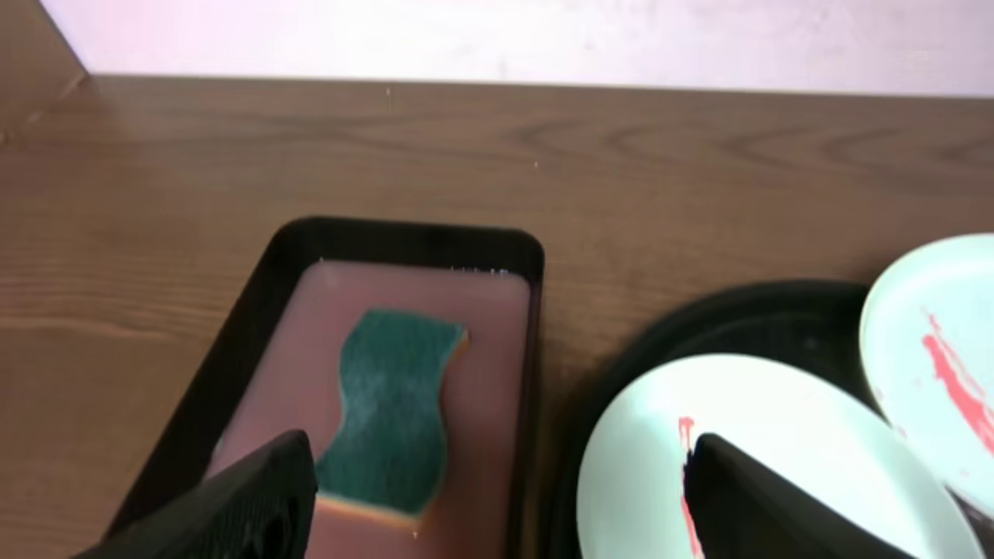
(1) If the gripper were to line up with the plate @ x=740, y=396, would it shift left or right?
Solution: right
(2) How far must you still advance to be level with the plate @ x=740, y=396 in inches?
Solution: 6
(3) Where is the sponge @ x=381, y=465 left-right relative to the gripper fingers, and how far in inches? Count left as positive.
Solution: +2
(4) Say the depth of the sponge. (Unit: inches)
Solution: 10
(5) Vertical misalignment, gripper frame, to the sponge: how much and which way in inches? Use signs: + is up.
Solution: -5
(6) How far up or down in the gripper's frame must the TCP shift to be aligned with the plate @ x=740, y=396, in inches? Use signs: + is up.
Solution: -5
